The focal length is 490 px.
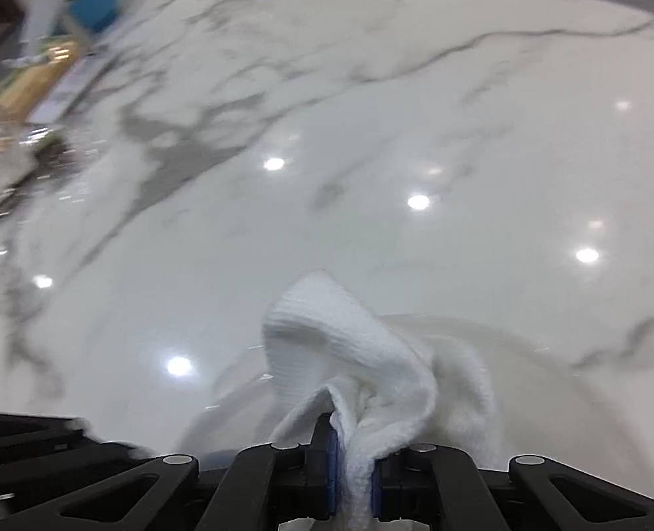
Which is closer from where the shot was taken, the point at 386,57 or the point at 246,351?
the point at 246,351

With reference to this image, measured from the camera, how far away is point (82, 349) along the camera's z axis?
283mm

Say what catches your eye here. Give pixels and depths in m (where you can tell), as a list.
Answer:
- white cloth (376,370): 0.113 m
- bowl (528,370)

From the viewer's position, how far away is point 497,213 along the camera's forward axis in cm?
25.5

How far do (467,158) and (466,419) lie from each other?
0.20m

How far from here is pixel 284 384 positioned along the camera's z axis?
125 millimetres

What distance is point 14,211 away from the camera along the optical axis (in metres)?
0.38

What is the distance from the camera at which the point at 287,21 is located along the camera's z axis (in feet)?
1.34

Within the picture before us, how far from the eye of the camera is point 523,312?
0.22m

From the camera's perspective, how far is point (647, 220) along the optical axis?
0.23 meters

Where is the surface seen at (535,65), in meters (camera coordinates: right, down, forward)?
(0.144, -0.145, 0.308)

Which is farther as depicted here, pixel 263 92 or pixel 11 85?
pixel 11 85

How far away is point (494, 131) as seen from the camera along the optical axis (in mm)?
285

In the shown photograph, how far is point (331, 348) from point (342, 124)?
23.0 centimetres

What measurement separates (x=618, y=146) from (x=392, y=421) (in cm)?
24.5

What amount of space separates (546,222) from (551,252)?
0.061ft

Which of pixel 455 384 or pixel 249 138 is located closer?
pixel 455 384

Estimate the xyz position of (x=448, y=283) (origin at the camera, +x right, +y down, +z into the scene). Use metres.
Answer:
(0.061, 0.008, 0.242)
